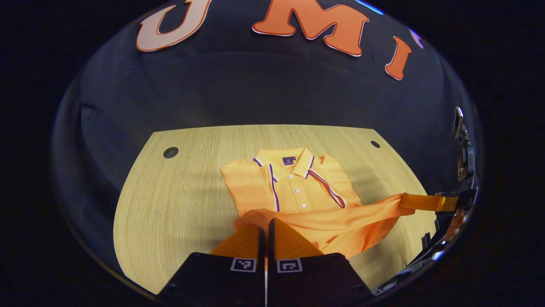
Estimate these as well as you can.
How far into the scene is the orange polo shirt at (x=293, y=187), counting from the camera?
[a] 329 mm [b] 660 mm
a
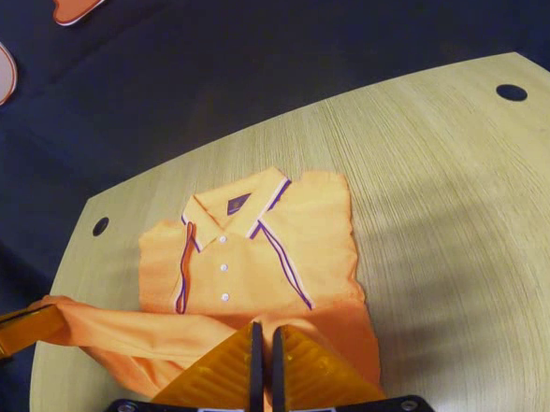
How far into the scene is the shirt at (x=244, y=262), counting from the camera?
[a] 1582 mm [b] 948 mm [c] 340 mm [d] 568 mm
c
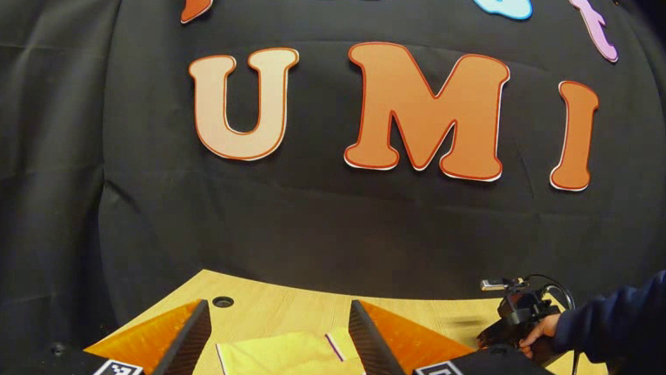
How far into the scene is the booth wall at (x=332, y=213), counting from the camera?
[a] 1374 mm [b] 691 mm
b
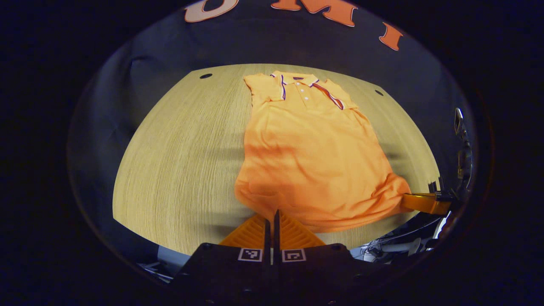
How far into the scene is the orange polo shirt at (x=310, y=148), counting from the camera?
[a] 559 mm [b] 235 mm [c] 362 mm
b
